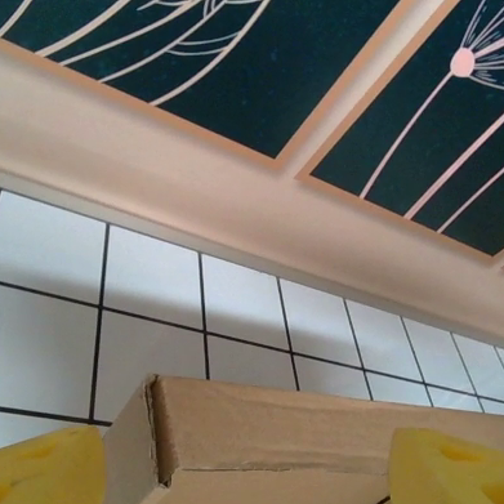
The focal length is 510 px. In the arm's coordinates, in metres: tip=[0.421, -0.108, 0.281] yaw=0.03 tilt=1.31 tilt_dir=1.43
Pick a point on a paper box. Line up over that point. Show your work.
Paper box: pixel (267, 444)
Going straight down, the gripper lands: below the image
Error right in the image ≈ 0.078 m
Error up in the image ≈ 0.066 m
Image right, in the arm's axes = (cos(yaw), sin(yaw)) = (cos(0.03), sin(0.03)) = (1.000, 0.030)
Image up, in the arm's axes = (-sin(yaw), cos(yaw)) = (-0.030, 1.000)
Move = error right × image right + error up × image up = 0.078 × (1.000, 0.030) + 0.066 × (-0.030, 1.000) = (0.076, 0.068) m
New position = tip + move = (0.421, -0.108) + (0.076, 0.068) = (0.497, -0.040) m
Length of the move = √(0.076² + 0.068²) = 0.102 m
Already lined up (within 0.02 m)? 0.102 ≥ 0.02, so no
